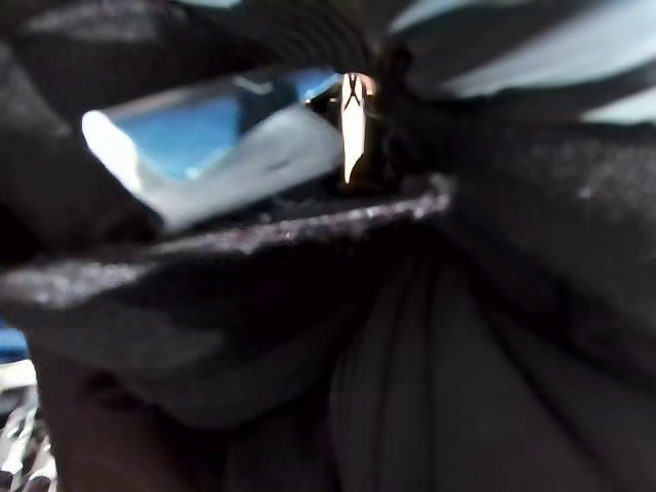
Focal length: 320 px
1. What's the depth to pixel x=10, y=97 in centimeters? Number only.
7.4
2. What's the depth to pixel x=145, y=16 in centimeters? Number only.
8.2
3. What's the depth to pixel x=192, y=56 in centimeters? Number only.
8.0
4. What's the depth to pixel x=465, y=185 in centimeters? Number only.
6.6
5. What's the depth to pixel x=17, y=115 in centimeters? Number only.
7.4
